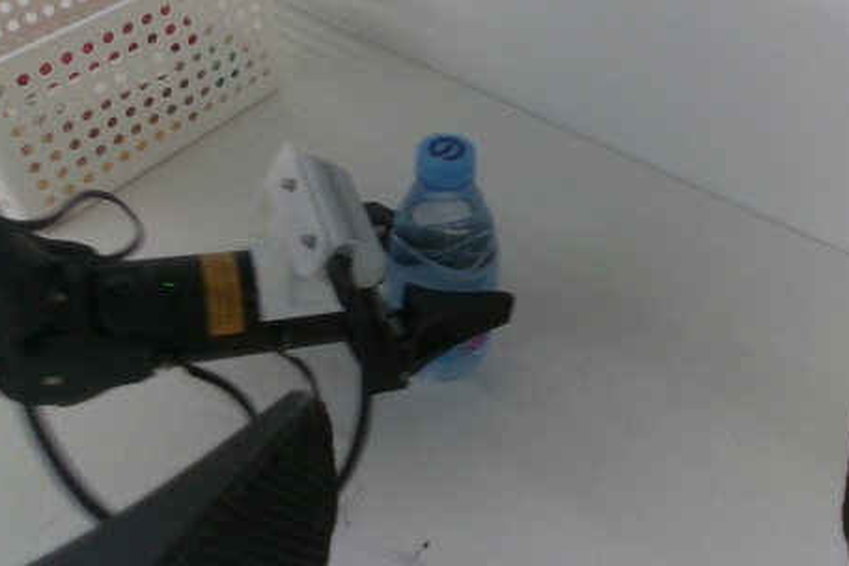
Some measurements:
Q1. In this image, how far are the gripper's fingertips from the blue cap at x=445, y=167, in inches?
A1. My estimate: 12.9 in.

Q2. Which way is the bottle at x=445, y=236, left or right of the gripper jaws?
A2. Confirmed: left.

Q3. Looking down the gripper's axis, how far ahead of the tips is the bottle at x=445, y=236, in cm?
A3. I'd say 32.9 cm.

